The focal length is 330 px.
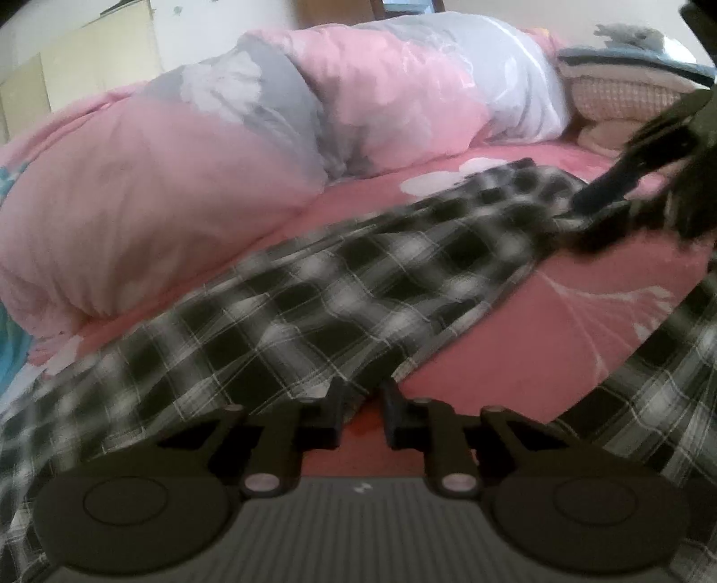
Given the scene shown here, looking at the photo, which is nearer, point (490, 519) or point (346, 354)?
point (490, 519)

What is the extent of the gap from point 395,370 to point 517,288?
0.345 ft

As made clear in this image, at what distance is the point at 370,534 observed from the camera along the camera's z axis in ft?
0.153

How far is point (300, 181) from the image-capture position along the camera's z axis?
380 mm

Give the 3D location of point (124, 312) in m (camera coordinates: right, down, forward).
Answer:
(-0.244, 0.012, 0.286)

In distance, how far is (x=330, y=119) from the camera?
1.248 feet

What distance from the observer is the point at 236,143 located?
0.309m

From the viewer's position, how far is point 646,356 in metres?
0.144

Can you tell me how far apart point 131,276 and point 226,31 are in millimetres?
2249

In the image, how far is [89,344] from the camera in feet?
0.839

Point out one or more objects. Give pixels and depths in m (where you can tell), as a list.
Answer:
- blue cloth (9, 341)
- cream wardrobe (90, 58)
- black-and-white plaid garment (359, 296): 0.231 m
- pink bedsheet (560, 332)
- bulky pink-and-grey duvet (224, 180): 0.304 m

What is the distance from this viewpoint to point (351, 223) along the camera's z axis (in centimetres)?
32.1

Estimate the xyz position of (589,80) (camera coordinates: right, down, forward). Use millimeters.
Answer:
(401, -386, 393)

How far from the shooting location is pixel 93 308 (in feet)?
0.906

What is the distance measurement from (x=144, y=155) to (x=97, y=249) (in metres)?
0.102

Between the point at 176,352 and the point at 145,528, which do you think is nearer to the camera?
the point at 145,528

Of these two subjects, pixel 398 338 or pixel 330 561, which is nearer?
pixel 330 561

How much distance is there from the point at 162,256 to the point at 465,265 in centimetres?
27.4
